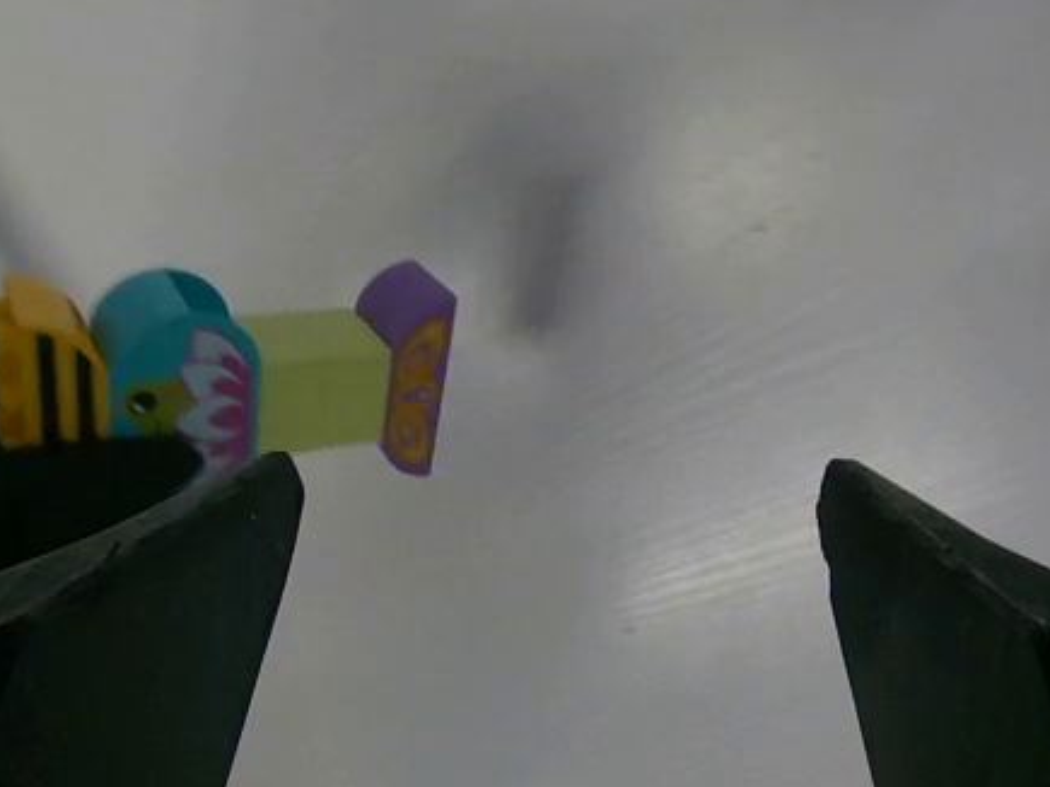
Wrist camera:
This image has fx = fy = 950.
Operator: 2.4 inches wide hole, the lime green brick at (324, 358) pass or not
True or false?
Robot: true
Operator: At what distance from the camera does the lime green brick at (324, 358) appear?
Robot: 0.248 metres
